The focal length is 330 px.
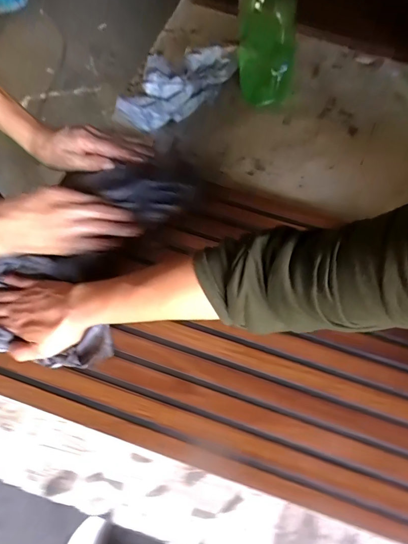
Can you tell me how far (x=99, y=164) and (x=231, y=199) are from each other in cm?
20.1

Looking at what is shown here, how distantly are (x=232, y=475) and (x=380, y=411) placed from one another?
18.6 centimetres

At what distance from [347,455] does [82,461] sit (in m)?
0.300

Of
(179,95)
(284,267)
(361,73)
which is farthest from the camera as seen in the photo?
(361,73)

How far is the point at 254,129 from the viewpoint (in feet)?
1.916

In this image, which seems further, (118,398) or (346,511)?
(118,398)

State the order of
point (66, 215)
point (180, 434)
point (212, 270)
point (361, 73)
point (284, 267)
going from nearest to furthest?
point (284, 267) < point (212, 270) < point (180, 434) < point (66, 215) < point (361, 73)

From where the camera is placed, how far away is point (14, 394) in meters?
0.394

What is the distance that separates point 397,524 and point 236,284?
30.6 centimetres

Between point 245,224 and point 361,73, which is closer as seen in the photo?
point 245,224

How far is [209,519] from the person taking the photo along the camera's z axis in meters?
0.331

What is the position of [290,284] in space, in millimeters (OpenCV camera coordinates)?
(68, 11, 249)

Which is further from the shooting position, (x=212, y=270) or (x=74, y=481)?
(x=74, y=481)

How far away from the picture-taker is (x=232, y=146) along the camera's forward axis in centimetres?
57.5

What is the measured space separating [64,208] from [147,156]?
0.161m

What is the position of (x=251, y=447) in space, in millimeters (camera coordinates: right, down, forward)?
(54, 198, 344)

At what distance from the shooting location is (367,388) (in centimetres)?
36.1

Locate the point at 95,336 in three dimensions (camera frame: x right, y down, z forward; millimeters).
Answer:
(-129, 82, 412)

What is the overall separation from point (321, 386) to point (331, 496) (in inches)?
4.58

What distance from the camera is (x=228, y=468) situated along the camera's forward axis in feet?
1.106

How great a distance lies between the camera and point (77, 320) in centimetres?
38.1

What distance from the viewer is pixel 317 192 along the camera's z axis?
1.712 feet

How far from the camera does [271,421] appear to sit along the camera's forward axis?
354 mm
